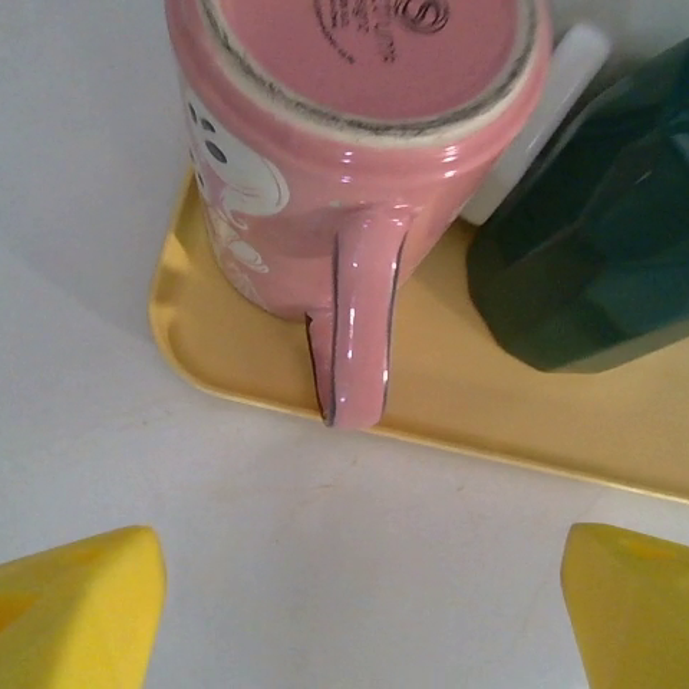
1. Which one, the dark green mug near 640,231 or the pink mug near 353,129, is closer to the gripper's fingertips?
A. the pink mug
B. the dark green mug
A
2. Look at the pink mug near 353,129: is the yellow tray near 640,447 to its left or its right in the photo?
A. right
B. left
A
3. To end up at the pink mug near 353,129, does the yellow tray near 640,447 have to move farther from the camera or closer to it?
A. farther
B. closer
B
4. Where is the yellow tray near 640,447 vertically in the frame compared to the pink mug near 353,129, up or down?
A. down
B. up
A
